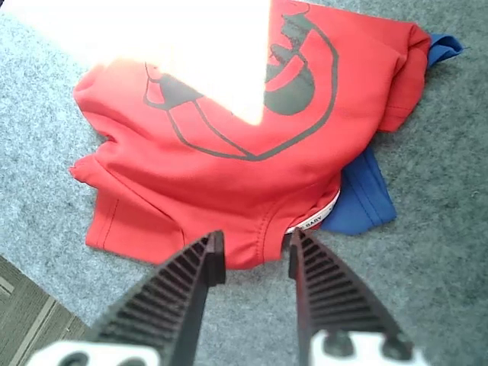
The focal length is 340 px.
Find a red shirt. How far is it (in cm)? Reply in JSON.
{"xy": [229, 174], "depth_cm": 21.8}
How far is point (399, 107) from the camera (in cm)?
23.3
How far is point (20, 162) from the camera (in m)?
0.312
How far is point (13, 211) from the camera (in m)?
0.311
